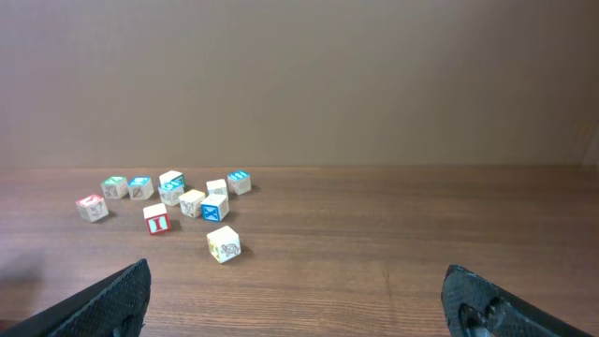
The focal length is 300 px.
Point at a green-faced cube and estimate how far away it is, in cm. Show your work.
Pixel: (115, 190)
Endpoints: (102, 187), (126, 187)
Apparent size = 126 - 102 = 24 px
Physical size ≈ 4.0 cm
Distance = focal length * physical size / apparent size = 300 * 4.0 / 24 = 50.0 cm
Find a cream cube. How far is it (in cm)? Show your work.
Pixel: (192, 197)
Endpoints: (187, 214), (194, 190)
Apparent size = sqrt((194 - 187)^2 + (214 - 190)^2) = 25 px
Physical size ≈ 3.9 cm
Distance = focal length * physical size / apparent size = 300 * 3.9 / 25 = 46.8 cm
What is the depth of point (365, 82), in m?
0.57
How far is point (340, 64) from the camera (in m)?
0.56
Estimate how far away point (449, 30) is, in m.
0.53
